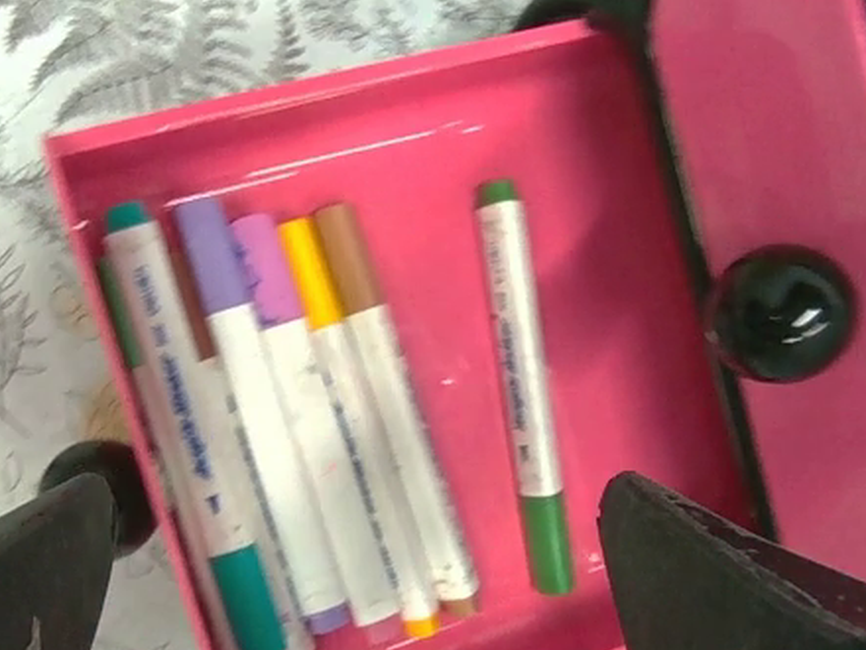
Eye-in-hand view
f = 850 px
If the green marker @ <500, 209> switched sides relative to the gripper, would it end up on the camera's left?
yes
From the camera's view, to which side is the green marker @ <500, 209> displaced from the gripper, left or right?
right
